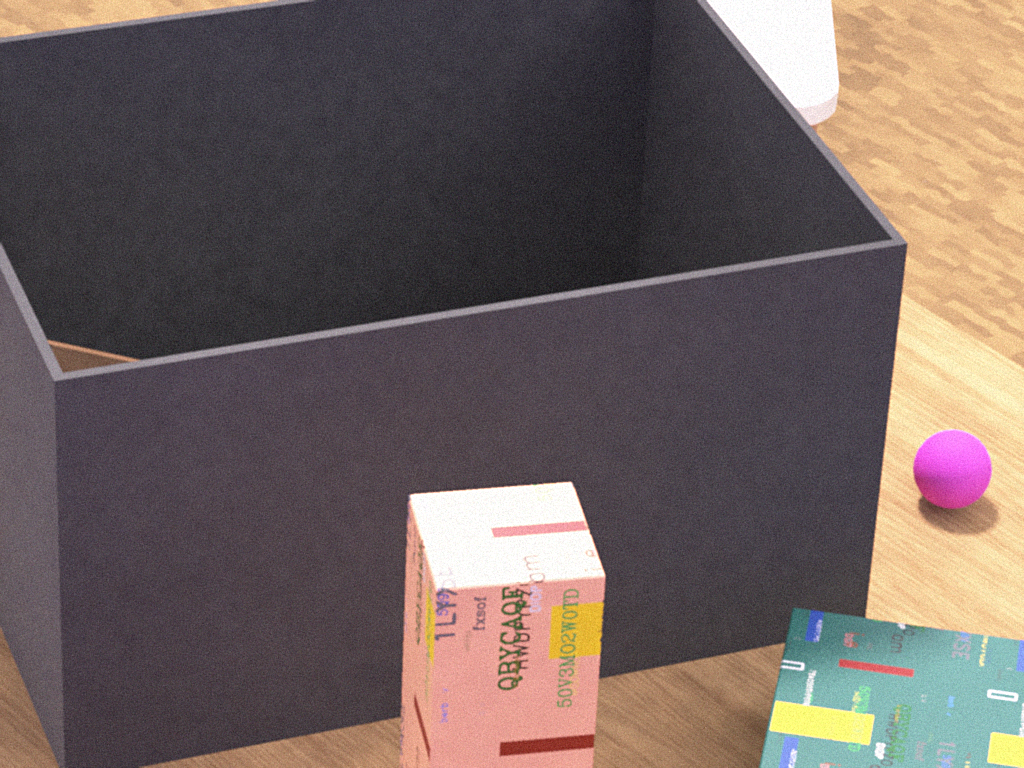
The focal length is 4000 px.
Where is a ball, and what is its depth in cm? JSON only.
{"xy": [952, 469], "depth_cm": 200.9}
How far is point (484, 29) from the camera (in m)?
2.041
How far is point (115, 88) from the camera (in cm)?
198.4
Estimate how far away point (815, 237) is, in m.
1.915
